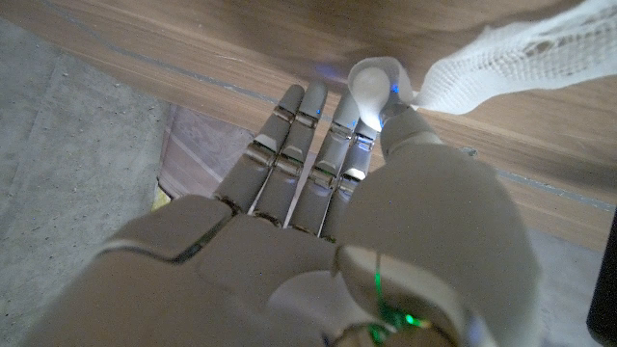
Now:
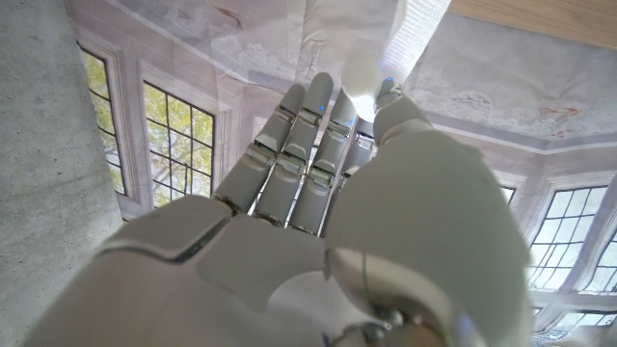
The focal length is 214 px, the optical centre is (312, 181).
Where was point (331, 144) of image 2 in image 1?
moved
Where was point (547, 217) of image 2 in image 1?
out of view
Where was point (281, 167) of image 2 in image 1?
moved
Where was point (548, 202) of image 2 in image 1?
out of view
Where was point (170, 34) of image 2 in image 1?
hidden
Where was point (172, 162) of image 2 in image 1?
hidden
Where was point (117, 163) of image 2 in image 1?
hidden
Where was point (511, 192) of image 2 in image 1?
out of view
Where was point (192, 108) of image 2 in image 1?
hidden
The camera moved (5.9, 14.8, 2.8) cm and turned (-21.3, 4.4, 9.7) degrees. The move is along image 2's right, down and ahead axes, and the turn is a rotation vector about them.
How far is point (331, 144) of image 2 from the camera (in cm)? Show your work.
In image 1: it moved, so can't triangulate
Depth ≈ 12.2 cm
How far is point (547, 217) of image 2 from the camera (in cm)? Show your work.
In image 1: out of view, so can't triangulate
Depth ≈ 55.4 cm
